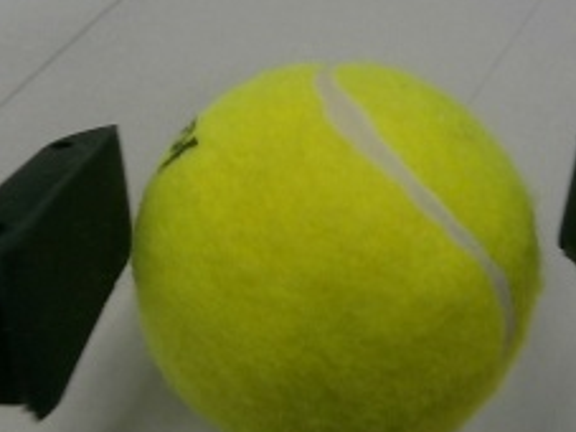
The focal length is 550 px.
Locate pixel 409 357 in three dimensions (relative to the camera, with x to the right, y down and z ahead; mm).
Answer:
(15, 17, 67)

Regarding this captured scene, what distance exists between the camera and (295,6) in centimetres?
15.3

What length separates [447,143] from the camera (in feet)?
0.22

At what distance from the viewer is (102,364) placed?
0.12 meters

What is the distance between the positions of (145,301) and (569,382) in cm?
10.6

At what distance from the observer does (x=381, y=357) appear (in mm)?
66

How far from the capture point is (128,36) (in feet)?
0.47

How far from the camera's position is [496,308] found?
0.07 meters

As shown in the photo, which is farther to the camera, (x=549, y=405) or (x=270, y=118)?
(x=549, y=405)

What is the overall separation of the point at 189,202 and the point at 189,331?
0.02 meters

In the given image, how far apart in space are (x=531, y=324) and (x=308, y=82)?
9.4 cm

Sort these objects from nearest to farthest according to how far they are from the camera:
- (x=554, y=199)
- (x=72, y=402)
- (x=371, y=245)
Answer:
(x=371, y=245) < (x=72, y=402) < (x=554, y=199)

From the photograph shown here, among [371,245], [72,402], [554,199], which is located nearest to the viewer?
[371,245]

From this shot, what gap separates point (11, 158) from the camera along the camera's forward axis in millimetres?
130

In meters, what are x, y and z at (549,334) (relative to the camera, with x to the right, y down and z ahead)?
(0.064, 0.029, 0.131)

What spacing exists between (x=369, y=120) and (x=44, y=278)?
0.04m

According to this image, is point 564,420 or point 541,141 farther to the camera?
point 541,141

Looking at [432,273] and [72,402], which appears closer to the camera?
[432,273]

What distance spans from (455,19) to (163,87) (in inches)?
3.41

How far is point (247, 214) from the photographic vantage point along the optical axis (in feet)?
0.22

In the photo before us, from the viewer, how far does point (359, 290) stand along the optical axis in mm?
65

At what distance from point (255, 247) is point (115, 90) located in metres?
0.09

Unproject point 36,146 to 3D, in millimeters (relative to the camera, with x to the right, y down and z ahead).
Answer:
(-59, -16, 132)
